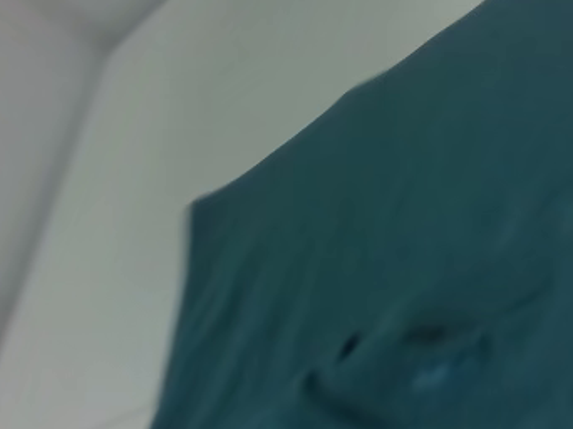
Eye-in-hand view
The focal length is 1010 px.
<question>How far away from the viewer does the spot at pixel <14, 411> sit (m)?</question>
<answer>0.888 m</answer>
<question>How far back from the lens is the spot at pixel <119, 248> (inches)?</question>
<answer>34.9 in</answer>
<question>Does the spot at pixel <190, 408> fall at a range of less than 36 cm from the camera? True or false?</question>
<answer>false</answer>
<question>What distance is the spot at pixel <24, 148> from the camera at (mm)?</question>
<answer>1123 mm</answer>
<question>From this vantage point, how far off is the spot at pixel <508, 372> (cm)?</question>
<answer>42.0 cm</answer>
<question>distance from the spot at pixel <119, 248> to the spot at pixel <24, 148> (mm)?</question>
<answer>295 mm</answer>
